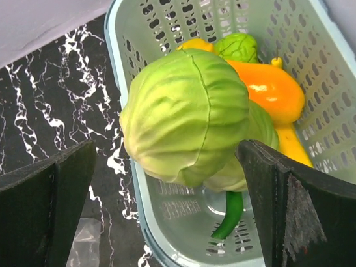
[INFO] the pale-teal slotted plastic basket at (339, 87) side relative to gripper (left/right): Right.
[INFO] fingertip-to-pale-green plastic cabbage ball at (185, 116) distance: 1.9 centimeters.
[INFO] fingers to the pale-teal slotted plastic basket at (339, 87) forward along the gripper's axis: 7.3 centimeters.
